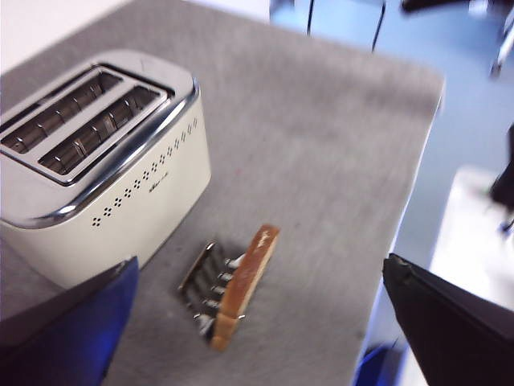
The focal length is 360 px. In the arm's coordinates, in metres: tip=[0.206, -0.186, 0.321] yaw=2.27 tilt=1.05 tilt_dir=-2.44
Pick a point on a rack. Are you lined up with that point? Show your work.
Rack: pixel (207, 281)
Spot straight below the gripper: below the picture
Gap right in the picture: about -0.076 m
Gap up in the picture: about 0.147 m
Picture right, in the arm's axes = (cos(yaw), sin(yaw)) = (cos(2.27), sin(2.27)) = (-0.644, 0.765)
Picture up, in the arm's axes = (-sin(yaw), cos(yaw)) = (-0.765, -0.644)
Move = gap right * picture right + gap up * picture up = -0.076 * (-0.644, 0.765) + 0.147 * (-0.765, -0.644) = (-0.064, -0.153) m
Goal = tip + move = (0.206, -0.186) + (-0.064, -0.153) = (0.142, -0.339) m
Distance to move = sqrt((-0.064)^2 + (-0.153)^2) = 0.166 m
Lined up (within 0.02 m)? 0.166 >= 0.02, so no
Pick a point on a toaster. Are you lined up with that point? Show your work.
Toaster: pixel (121, 194)
Spot straight below the gripper: below the picture
Gap right in the picture: about -0.141 m
Gap up in the picture: about 0.165 m
Picture right, in the arm's axes = (cos(yaw), sin(yaw)) = (cos(2.27), sin(2.27)) = (-0.644, 0.765)
Picture up, in the arm's axes = (-sin(yaw), cos(yaw)) = (-0.765, -0.644)
Move = gap right * picture right + gap up * picture up = -0.141 * (-0.644, 0.765) + 0.165 * (-0.765, -0.644) = (-0.035, -0.214) m
Goal = tip + move = (0.206, -0.186) + (-0.035, -0.214) = (0.171, -0.400) m
Distance to move = sqrt((-0.035)^2 + (-0.214)^2) = 0.217 m
Lined up (within 0.02 m)? 0.217 >= 0.02, so no
